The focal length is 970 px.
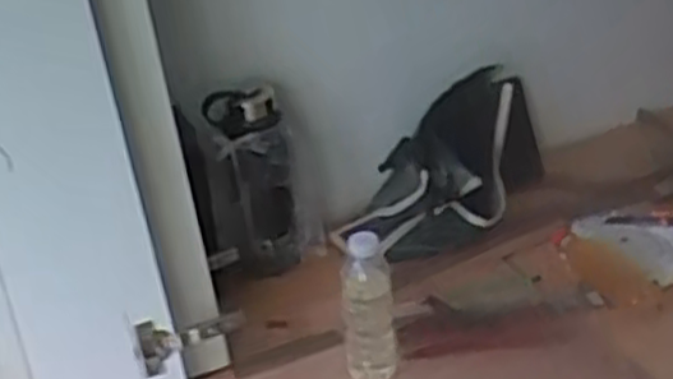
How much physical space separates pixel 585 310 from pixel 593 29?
0.477m

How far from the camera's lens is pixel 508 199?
51.50 inches

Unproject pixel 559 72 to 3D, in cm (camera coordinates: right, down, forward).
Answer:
(33.0, -17.3, 141.5)

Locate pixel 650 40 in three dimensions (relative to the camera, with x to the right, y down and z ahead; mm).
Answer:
(486, -231, 1479)

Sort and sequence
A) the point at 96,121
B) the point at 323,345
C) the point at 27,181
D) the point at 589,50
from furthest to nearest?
the point at 589,50, the point at 323,345, the point at 27,181, the point at 96,121

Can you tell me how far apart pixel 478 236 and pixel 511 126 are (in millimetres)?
180

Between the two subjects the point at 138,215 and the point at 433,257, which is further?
the point at 433,257

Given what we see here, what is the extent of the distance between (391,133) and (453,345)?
470 mm

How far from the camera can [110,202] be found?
0.961 meters

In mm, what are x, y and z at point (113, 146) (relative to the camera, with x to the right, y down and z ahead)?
(-196, -38, 861)

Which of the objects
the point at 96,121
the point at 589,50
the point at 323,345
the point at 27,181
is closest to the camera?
the point at 96,121

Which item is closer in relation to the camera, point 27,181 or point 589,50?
point 27,181

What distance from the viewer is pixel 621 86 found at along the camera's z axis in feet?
4.846

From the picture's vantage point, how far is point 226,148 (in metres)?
1.177

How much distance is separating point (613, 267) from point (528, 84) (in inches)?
11.77

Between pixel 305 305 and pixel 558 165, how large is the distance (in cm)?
45.1

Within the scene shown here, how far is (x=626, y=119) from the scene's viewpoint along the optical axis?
1.482 m

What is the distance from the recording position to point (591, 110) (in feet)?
4.745

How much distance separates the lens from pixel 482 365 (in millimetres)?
1091

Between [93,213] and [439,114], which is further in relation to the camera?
[439,114]

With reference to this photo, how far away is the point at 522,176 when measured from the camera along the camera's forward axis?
1.354 m

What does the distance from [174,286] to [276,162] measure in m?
0.194

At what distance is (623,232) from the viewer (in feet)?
4.264
